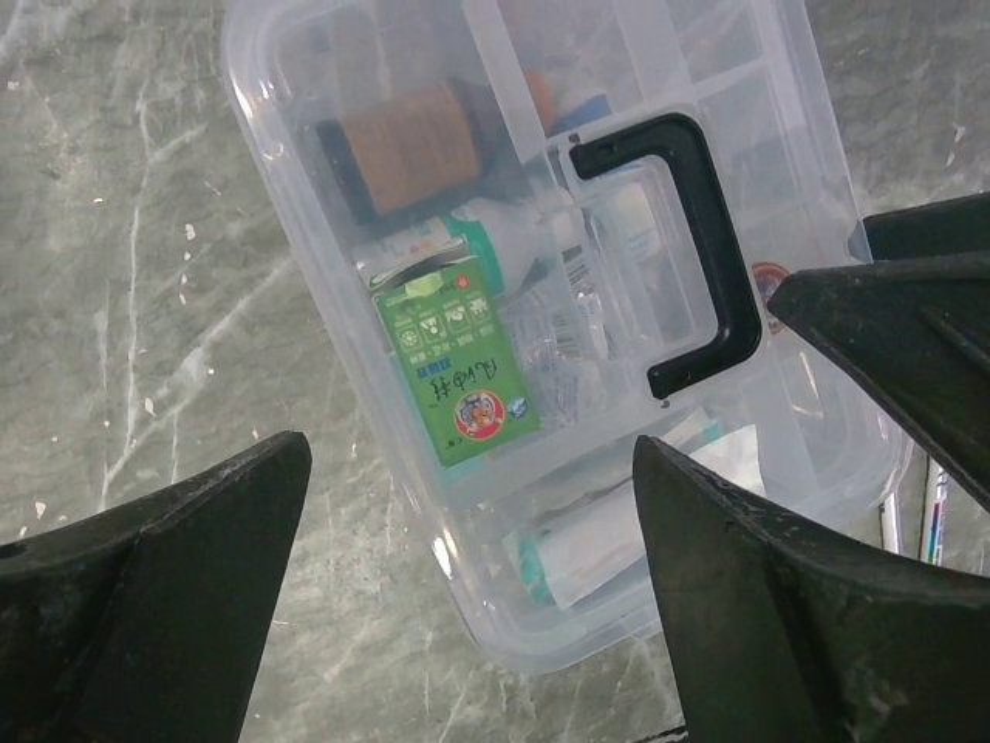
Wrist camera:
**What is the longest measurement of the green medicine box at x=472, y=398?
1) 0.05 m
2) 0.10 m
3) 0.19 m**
1) 0.05 m

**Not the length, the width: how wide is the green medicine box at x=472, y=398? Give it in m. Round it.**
0.03 m

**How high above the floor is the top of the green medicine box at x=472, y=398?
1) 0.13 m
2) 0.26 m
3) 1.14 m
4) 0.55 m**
1) 0.13 m

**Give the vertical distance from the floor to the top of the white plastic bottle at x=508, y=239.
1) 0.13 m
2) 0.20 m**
1) 0.13 m

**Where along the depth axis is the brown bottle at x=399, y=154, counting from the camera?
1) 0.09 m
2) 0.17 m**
2) 0.17 m

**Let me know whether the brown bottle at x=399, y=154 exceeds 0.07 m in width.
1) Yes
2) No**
2) No

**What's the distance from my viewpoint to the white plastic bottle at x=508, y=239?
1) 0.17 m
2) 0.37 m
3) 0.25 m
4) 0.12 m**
1) 0.17 m

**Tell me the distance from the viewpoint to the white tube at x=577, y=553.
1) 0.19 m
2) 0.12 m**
1) 0.19 m

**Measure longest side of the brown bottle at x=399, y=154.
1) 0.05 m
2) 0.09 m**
1) 0.05 m

